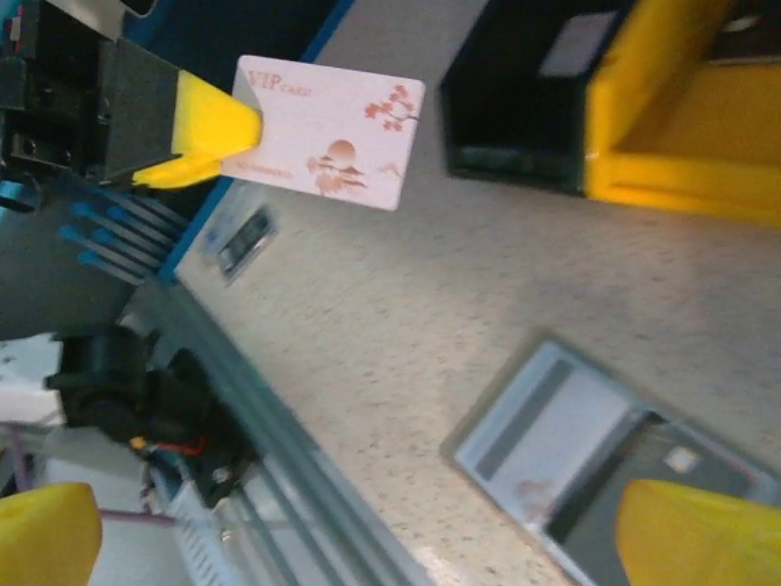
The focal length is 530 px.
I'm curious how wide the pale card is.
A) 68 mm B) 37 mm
A)

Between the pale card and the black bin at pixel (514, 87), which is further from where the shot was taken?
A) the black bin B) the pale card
A)

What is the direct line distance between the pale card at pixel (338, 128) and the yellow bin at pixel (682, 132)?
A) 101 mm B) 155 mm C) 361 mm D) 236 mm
D)

